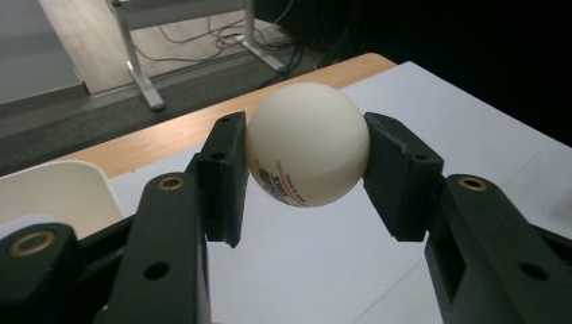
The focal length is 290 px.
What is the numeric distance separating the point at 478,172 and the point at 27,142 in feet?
5.71

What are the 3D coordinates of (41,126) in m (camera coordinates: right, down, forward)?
(-1.197, -0.176, 1.419)

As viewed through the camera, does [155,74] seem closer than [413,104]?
No

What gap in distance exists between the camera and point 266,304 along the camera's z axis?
0.28 meters

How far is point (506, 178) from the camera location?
42.7 centimetres

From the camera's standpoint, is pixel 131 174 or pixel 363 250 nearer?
pixel 363 250

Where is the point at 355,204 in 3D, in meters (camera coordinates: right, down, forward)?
(0.089, 0.054, 0.373)

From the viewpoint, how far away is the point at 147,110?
1566mm

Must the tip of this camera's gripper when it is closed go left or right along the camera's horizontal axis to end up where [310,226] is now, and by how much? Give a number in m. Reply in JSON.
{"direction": "right", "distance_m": 0.025}

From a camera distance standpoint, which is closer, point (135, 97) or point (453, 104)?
point (453, 104)

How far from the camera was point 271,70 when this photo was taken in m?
1.94

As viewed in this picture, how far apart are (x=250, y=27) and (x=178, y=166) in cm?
185.9

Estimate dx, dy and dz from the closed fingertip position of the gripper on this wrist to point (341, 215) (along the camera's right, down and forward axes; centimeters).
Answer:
(6.4, 7.0, 25.3)

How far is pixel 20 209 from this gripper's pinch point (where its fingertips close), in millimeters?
216

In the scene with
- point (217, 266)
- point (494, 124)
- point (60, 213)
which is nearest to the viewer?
point (60, 213)

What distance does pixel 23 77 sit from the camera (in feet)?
4.57

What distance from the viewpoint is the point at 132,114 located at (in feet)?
5.03

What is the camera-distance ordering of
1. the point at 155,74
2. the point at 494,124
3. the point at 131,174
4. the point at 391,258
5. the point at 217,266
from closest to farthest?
1. the point at 217,266
2. the point at 391,258
3. the point at 131,174
4. the point at 494,124
5. the point at 155,74

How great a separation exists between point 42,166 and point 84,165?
26 mm

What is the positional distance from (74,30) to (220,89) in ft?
4.45

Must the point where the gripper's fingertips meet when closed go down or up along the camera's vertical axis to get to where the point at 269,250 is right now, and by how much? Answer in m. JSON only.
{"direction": "down", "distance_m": 0.101}

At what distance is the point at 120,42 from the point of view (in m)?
2.07

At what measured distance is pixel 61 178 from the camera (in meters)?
0.21

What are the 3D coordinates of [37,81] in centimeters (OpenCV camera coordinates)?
(-122.9, -39.8, 143.5)

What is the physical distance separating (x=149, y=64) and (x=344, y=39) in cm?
124.5

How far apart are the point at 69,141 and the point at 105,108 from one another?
265 millimetres

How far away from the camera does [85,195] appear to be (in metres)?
0.22
